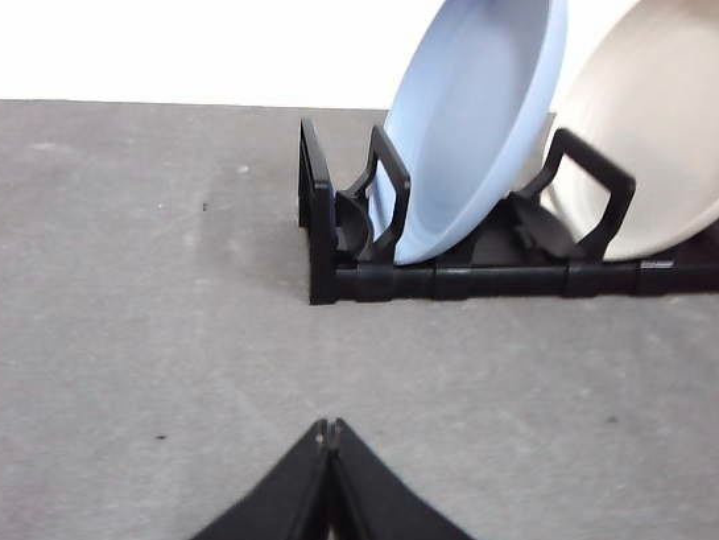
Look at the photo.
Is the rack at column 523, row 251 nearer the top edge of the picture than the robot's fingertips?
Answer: Yes
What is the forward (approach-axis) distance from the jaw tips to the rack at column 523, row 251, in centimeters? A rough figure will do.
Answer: 31 centimeters
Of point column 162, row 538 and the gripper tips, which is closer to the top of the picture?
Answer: The gripper tips
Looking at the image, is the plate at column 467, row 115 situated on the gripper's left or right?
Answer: Right
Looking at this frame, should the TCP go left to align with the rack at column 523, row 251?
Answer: No
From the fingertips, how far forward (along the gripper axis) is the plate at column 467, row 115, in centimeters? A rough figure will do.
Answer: 31 centimeters
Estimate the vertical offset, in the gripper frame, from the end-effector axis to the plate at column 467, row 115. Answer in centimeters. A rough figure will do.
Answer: 6 centimeters up
